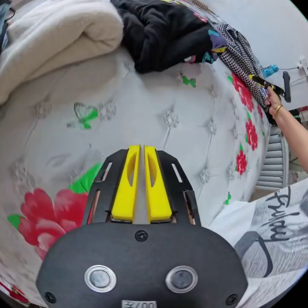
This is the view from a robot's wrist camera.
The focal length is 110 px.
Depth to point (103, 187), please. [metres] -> 0.074 m.
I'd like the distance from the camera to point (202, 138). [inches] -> 7.4 in.
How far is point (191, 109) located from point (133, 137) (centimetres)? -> 10.9 cm.
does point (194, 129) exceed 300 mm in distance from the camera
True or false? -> False.
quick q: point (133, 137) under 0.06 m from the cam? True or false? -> False.
